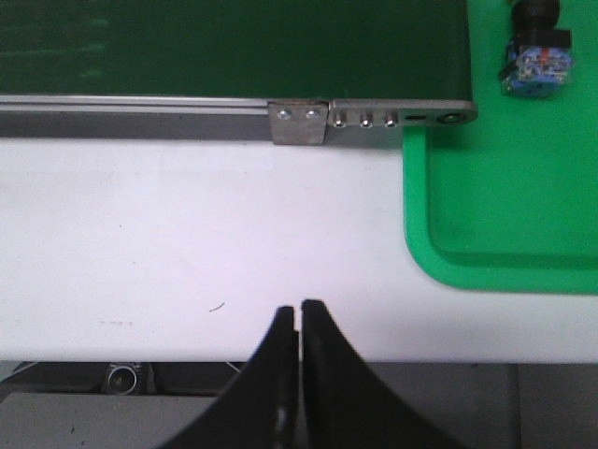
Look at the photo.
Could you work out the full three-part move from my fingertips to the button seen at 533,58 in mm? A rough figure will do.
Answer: right by 148 mm, up by 61 mm, forward by 205 mm
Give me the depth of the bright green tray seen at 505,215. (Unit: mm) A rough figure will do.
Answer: about 302 mm
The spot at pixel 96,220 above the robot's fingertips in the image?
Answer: yes
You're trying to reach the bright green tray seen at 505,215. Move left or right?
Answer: right
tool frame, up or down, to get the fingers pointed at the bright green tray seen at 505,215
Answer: down
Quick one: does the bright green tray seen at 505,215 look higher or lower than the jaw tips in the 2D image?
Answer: higher
